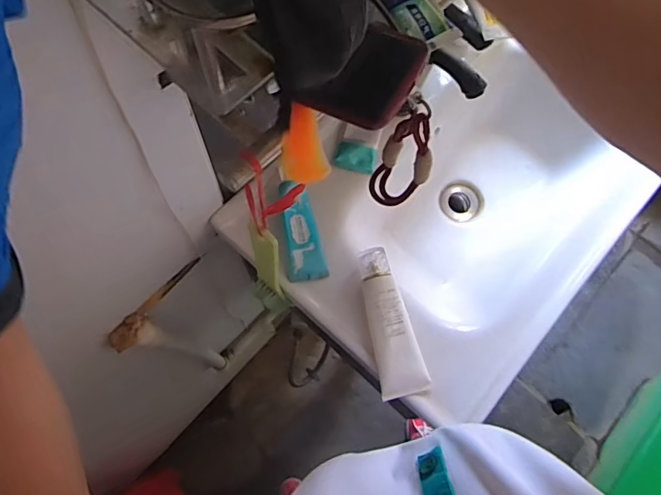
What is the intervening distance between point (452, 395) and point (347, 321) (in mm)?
149

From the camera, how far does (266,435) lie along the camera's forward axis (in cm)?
136.7

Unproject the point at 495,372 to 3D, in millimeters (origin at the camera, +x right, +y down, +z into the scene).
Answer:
(192, 145, 598)

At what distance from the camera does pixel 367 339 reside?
597 millimetres

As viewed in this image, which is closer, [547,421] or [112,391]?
[112,391]

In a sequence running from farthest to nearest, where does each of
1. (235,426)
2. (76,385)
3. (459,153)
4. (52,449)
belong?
(235,426), (76,385), (459,153), (52,449)

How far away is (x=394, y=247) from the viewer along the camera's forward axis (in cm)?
73.3

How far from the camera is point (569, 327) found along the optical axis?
144.4 cm

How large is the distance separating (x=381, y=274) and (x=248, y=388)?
2.909 feet

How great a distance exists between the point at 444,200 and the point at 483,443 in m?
0.50

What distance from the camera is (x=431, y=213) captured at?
0.78 metres

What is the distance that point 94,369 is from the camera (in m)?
1.12

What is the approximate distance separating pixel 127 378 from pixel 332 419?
54.9cm

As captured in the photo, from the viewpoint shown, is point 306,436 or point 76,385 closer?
point 76,385

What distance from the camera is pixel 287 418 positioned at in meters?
1.39

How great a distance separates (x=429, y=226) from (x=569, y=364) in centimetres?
89.8

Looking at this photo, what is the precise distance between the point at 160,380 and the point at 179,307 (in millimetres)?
435

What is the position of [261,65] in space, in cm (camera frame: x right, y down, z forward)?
(-3.7, -9.7, 27.3)

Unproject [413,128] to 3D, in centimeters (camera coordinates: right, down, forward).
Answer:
(6.2, -8.8, 38.1)

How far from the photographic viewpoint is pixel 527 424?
1.35 m

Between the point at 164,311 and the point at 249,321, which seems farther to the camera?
the point at 249,321

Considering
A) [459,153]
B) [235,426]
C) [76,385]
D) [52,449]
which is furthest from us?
[235,426]

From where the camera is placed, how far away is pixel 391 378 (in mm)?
578
